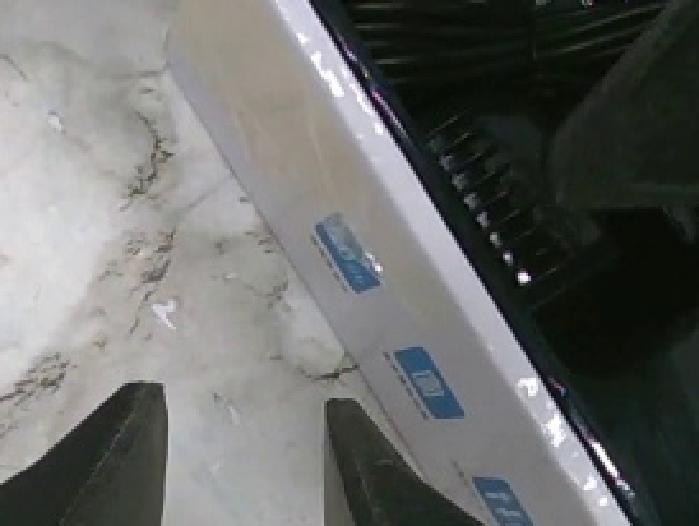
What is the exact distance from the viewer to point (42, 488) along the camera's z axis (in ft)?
0.327

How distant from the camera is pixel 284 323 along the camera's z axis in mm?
217

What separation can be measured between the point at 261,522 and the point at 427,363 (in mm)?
52

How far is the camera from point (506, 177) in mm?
216

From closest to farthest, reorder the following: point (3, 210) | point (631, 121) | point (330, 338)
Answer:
point (631, 121) → point (3, 210) → point (330, 338)

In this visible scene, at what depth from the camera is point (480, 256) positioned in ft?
0.558

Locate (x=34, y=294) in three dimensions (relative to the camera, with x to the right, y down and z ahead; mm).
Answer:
(-64, 7, 199)

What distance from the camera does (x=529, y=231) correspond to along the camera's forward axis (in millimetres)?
214

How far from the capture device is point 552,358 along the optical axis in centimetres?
17.0

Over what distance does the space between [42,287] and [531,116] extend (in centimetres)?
11.1

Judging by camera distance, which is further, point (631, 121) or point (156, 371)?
point (156, 371)

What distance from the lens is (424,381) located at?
19.2cm

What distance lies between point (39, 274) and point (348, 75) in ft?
0.263

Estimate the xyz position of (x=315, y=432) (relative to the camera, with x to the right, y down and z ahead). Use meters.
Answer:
(-0.008, 0.037, 0.215)

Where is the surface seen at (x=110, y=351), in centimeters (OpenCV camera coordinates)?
(-4.9, 1.8, 20.3)

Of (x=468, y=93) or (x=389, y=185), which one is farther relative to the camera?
(x=468, y=93)

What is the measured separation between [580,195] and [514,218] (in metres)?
0.048

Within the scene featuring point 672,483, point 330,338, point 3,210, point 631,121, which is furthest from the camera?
point 330,338

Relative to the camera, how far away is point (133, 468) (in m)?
0.114

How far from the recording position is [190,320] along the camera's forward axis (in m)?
0.210

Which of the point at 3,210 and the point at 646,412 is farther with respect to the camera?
the point at 3,210

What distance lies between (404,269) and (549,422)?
0.115 ft

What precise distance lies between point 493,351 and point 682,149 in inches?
1.67
